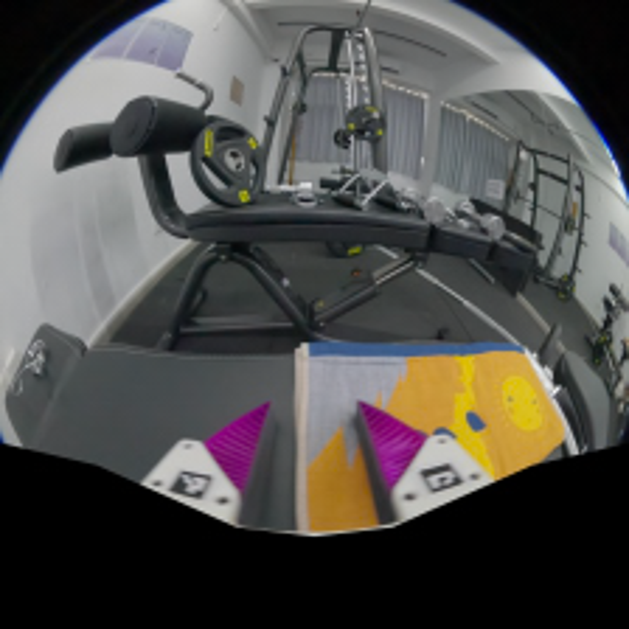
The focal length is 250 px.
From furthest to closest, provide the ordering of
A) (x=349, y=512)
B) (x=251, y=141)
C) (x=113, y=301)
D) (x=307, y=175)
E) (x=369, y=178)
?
(x=307, y=175) → (x=113, y=301) → (x=369, y=178) → (x=251, y=141) → (x=349, y=512)

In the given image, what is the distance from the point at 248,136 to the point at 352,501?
78.5cm

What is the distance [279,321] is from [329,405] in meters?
0.772

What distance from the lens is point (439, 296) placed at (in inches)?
60.05

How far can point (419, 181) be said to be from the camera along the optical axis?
3.819 meters

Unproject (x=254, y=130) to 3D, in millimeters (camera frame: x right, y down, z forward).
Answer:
(-859, -2592, 2676)

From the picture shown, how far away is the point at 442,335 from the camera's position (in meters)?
1.118

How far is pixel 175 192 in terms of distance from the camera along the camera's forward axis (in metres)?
1.400

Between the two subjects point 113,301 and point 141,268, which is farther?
point 141,268

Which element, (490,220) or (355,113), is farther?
(355,113)

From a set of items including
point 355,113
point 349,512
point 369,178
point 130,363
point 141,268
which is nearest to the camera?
point 349,512

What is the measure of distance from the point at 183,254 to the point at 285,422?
1.855 meters

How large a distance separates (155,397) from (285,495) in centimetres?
15.2

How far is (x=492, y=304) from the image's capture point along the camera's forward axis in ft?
5.127

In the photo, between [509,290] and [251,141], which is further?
[509,290]

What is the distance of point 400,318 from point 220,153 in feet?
3.718

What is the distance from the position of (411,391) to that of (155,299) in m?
1.420

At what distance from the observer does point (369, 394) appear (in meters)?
0.212

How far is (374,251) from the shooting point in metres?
2.032

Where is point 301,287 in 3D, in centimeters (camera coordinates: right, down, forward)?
(-7.6, -15.2, 144.2)

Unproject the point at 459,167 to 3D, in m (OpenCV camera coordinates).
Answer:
(2.877, -2.921, 3.584)

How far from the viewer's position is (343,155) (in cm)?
358.3

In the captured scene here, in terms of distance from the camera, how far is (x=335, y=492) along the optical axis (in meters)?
0.140
